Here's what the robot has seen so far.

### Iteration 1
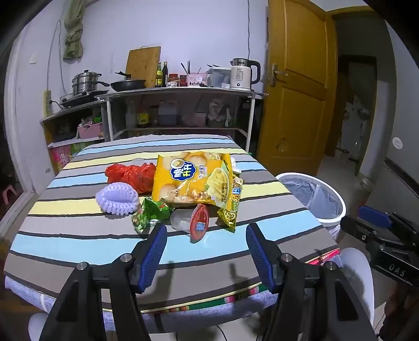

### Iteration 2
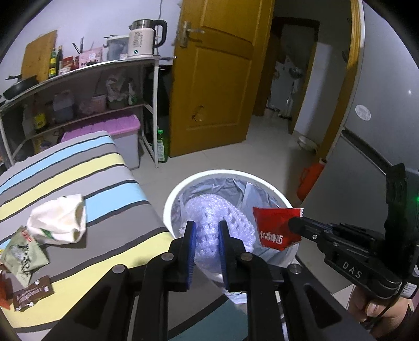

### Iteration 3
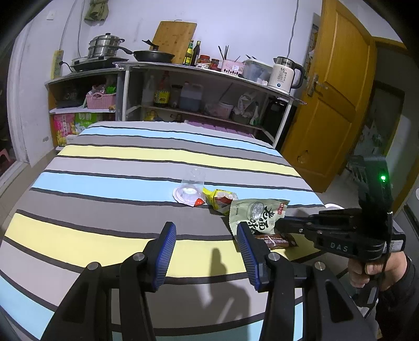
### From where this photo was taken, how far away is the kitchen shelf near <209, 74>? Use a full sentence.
The scene depth at the kitchen shelf near <209, 74> is 30.2 inches.

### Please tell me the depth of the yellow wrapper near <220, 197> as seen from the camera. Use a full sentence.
The estimated depth of the yellow wrapper near <220, 197> from the camera is 7.8 inches.

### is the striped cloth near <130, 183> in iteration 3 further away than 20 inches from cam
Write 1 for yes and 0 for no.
0

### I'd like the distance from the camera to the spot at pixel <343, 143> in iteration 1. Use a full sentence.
Seen from the camera, the spot at pixel <343, 143> in iteration 1 lies at a depth of 89.3 inches.

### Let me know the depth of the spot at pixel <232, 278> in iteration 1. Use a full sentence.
The spot at pixel <232, 278> in iteration 1 sits 6.1 inches from the camera.

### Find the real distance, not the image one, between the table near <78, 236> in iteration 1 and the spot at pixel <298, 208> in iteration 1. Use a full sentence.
Going straight from the table near <78, 236> in iteration 1 to the spot at pixel <298, 208> in iteration 1 covers 14.9 inches.

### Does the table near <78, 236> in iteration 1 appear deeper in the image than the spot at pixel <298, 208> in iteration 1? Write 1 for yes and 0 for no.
0

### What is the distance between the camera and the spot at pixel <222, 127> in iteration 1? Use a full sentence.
Along the camera's viewing axis, the spot at pixel <222, 127> in iteration 1 is 51.6 inches out.

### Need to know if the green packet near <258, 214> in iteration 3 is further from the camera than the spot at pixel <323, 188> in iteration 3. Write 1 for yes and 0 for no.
0

